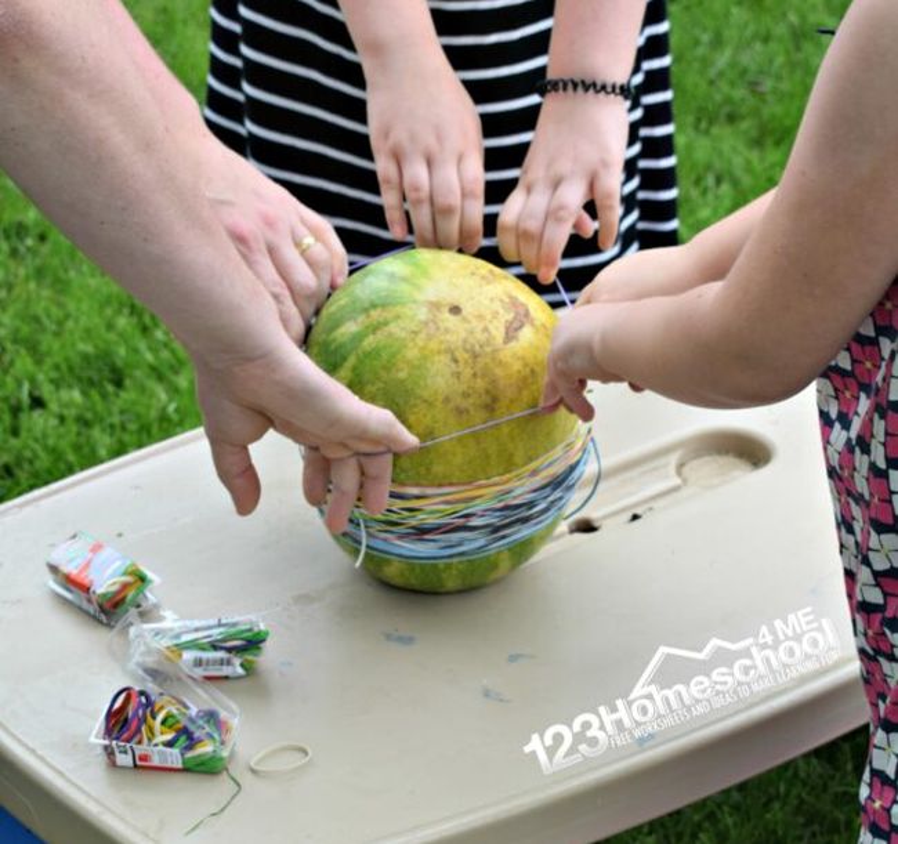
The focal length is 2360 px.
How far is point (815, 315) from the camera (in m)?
1.36
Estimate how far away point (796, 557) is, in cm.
170.4
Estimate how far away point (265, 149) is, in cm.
191.8
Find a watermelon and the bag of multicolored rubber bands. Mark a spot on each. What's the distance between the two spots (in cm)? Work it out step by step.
Watermelon: pixel (445, 384), depth ~ 156.9 cm
Bag of multicolored rubber bands: pixel (166, 717), depth ~ 155.7 cm
Gap in the image plane ~ 28.7 cm
Depth gap = 156.9 - 155.7 = 1.2 cm
Distance = sqrt(gap in the image plane**2 + depth gap**2) = sqrt(28.7**2 + 1.2**2) = 28.7 cm
